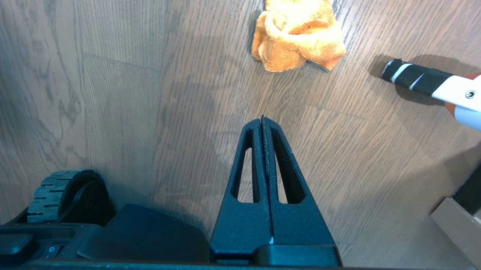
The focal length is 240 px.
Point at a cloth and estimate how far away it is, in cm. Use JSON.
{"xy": [296, 33], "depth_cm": 31.9}
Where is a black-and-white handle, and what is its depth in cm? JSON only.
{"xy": [424, 80], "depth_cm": 30.6}
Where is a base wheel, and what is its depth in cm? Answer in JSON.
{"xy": [64, 195], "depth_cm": 40.4}
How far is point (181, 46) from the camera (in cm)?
39.3
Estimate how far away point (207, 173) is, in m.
0.50
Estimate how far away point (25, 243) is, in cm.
31.1
